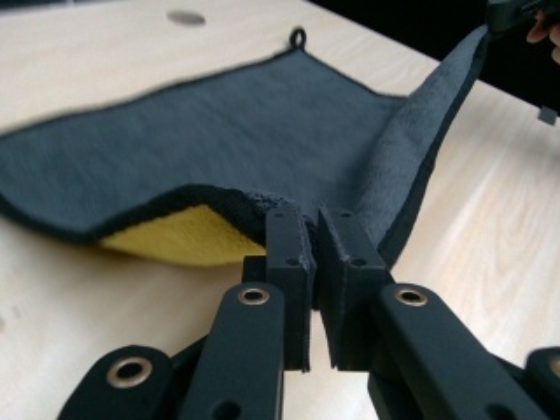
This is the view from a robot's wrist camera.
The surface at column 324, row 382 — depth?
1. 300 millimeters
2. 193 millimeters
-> 2
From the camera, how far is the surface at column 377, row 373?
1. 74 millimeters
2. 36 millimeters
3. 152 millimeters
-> 1
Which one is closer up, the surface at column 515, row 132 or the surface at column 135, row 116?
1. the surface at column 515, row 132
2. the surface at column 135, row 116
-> 2
